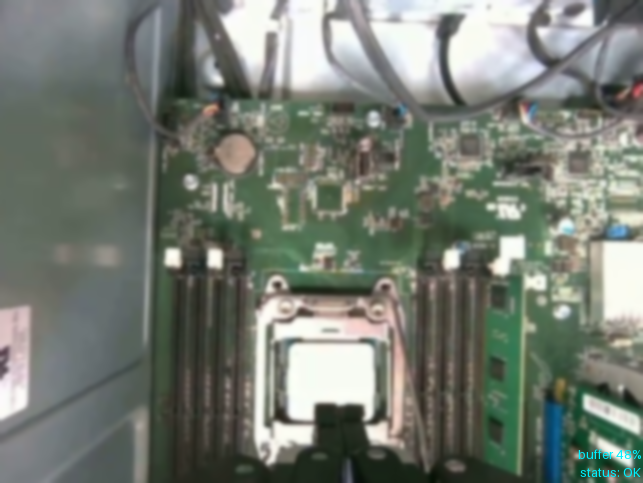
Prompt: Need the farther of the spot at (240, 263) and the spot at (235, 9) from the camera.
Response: The spot at (235, 9).

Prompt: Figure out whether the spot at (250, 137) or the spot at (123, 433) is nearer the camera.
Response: The spot at (123, 433).

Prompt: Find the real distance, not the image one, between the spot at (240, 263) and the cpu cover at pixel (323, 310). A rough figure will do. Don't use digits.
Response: Five centimetres.

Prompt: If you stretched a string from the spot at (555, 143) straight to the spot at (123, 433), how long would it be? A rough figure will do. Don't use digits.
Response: Twenty-six centimetres.

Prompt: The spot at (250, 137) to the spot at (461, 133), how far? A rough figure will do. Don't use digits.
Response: Eleven centimetres.

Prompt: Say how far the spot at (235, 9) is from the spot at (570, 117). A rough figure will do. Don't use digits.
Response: Nineteen centimetres.

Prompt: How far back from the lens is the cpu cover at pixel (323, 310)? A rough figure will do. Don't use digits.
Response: Twenty-three centimetres.

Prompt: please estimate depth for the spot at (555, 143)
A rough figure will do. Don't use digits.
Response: Twenty-four centimetres.

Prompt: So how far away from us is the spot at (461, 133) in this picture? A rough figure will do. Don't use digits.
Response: Twenty-four centimetres.

